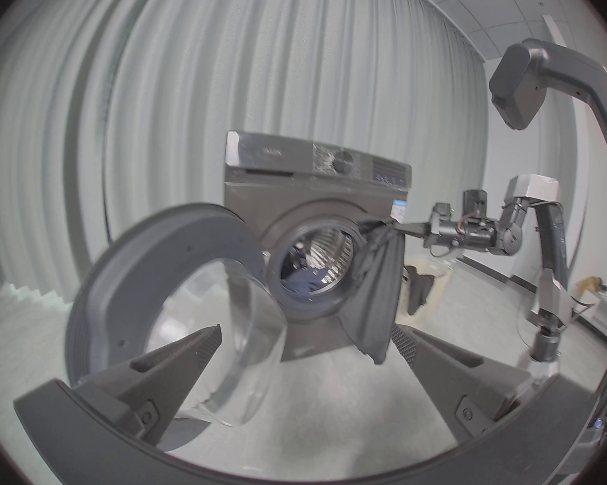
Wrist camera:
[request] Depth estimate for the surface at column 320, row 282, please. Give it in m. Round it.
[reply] Roughly 0.76 metres
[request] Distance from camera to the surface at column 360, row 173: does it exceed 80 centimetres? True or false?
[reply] False
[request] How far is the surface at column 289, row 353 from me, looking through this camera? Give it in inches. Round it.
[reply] Roughly 27 inches
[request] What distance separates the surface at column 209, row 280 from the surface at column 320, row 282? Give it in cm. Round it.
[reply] Roughly 56 centimetres
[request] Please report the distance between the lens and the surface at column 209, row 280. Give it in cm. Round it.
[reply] Roughly 25 centimetres
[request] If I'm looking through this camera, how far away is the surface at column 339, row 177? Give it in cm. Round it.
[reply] Roughly 48 centimetres
